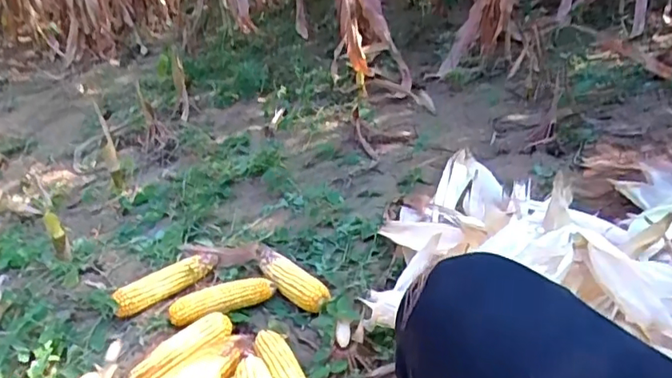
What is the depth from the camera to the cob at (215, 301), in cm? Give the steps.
Edges: (168, 315), (274, 283)
Physical span parallel to the image plane ≈ 19.4 cm
Span in pixels = sqrt((274 - 168)^2 + (315 - 283)^2) = 111 px
Focal length ≈ 570 px
Distance from the camera = focal length * physical span / span in pixels = 570 * 19.4 / 111 = 99.6 cm
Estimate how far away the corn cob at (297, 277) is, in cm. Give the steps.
Edges: (260, 252), (329, 300)
Physical span parallel to the image plane ≈ 15.4 cm
Span in pixels = sqrt((329 - 260)^2 + (300 - 252)^2) = 84 px
Distance from the camera = focal length * physical span / span in pixels = 570 * 15.4 / 84 = 104.5 cm
